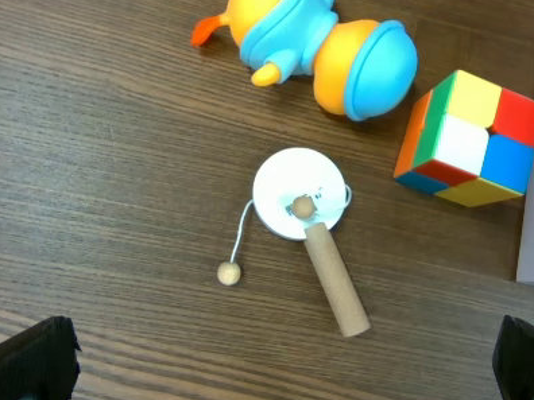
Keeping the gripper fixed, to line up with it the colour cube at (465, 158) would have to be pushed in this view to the left.
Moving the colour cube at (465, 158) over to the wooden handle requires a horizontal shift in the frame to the left.
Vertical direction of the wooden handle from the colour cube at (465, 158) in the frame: down
